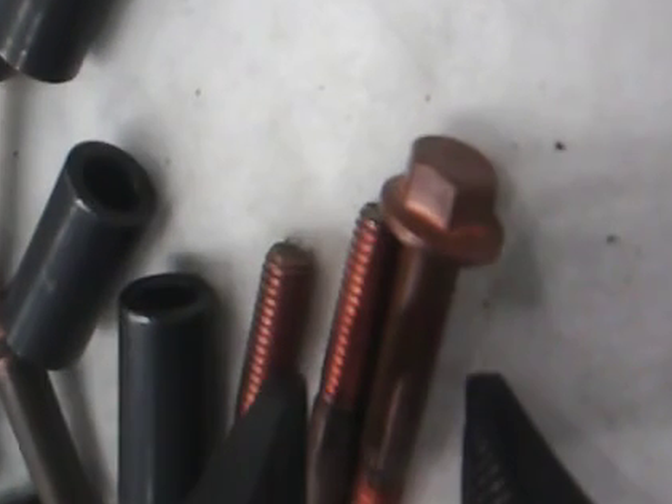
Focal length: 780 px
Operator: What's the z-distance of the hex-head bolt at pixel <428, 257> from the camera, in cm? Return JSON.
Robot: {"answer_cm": 10.3}
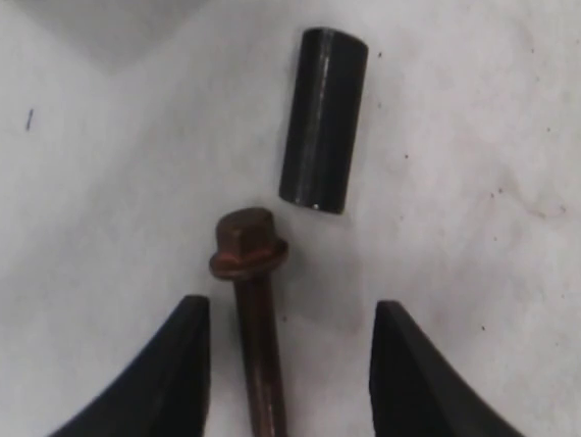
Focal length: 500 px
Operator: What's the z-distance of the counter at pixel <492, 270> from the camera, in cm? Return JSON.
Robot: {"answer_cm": 14.3}
